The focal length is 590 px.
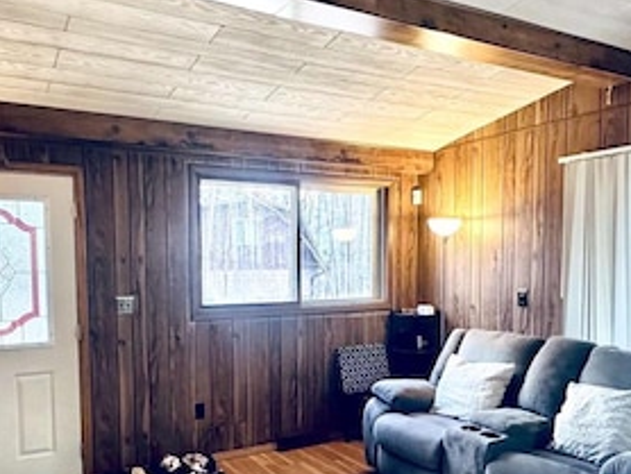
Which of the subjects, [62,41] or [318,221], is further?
[318,221]

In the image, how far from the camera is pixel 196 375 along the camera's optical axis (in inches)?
165

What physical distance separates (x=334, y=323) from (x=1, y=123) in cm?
279

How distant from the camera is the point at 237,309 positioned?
4382mm

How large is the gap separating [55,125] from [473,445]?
3.06 meters

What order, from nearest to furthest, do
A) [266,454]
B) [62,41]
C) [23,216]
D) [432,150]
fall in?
[62,41] < [23,216] < [266,454] < [432,150]

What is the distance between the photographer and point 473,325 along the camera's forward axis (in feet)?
15.6

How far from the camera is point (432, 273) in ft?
17.1

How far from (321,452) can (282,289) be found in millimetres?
1304

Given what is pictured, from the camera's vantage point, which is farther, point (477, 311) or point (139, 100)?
point (477, 311)

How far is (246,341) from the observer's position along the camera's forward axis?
4.41 m

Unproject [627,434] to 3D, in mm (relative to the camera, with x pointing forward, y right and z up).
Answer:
(2847, 1500, -975)

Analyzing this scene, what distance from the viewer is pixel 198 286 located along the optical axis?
423 cm

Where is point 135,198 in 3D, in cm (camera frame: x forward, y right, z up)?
(401, -124, 23)

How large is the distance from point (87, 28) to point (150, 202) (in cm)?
145

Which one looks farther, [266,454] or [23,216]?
[266,454]

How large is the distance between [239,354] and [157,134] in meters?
1.68

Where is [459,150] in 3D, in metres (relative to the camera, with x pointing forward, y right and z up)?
(5.00, 1.15, 0.66)

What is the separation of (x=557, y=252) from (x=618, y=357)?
103 centimetres

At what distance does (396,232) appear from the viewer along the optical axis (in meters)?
5.20

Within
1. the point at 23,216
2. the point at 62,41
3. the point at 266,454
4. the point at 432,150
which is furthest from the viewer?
the point at 432,150

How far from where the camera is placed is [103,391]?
12.5ft

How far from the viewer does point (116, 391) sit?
386 cm
